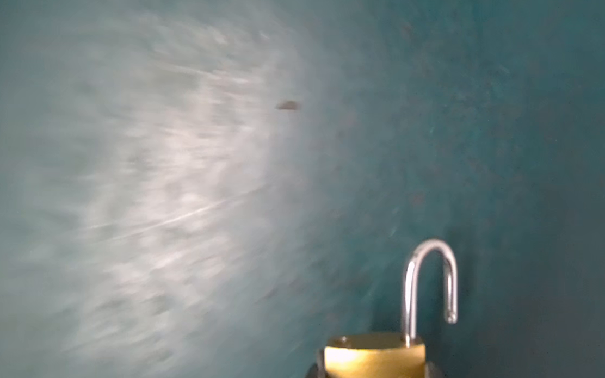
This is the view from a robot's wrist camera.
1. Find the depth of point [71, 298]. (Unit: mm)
138 mm.
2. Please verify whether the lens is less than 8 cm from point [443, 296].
No.
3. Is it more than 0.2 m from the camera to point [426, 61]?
No.
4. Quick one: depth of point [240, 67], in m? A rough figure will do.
0.13 m.
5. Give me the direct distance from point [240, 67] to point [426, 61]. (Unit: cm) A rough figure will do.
6 cm.
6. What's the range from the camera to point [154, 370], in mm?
134 mm.
